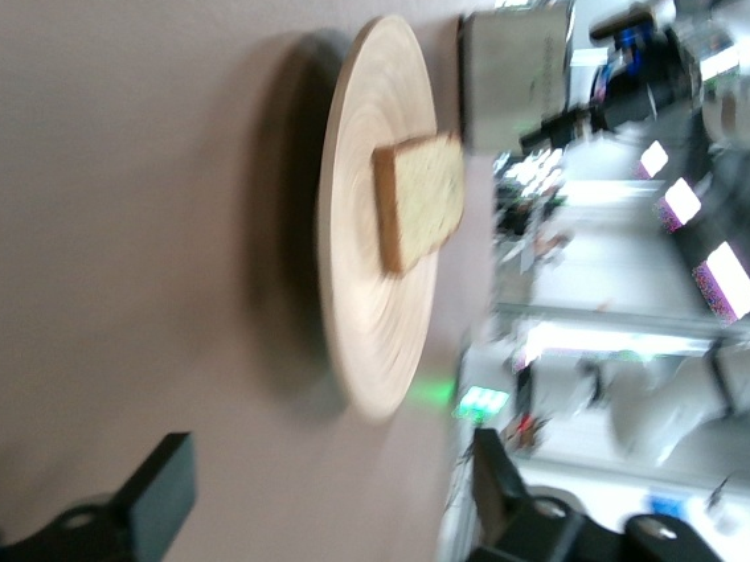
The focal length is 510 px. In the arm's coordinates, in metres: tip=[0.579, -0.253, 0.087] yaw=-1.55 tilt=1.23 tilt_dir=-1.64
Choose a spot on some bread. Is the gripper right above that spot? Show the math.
Bread: at (418, 172)
Spot straight below the gripper: (111, 403)
Offset right in the image ~ 0.273 m
Offset up in the image ~ 0.078 m
Image right, in the arm's axes = (cos(yaw), sin(yaw)) = (cos(-1.55), sin(-1.55)) = (0.021, -1.000)
Image up, in the arm's axes = (-sin(yaw), cos(yaw)) = (1.000, 0.021)
Move = offset right * image right + offset up * image up = 0.273 * (0.021, -1.000) + 0.078 * (1.000, 0.021) = (0.084, -0.271) m
Goal = tip + move = (0.579, -0.253) + (0.084, -0.271) = (0.663, -0.524) m
Length of the move = sqrt(0.084**2 + (-0.271)**2) = 0.284 m
Lined up (within 0.02 m)? 0.284 >= 0.02, so no
